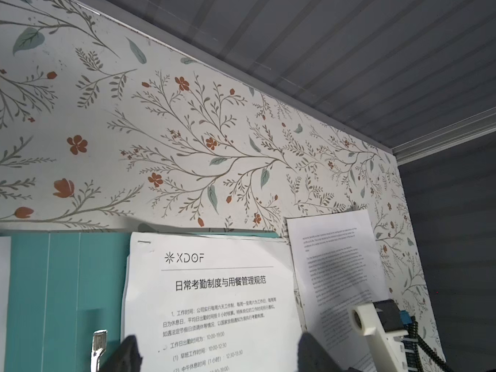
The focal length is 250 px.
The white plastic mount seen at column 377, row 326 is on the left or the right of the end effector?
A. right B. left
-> A.
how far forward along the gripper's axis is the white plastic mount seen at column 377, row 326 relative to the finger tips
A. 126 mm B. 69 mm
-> A.
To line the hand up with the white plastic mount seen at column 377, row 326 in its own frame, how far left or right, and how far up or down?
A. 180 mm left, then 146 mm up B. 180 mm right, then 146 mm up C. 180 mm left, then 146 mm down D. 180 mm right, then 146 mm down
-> D.
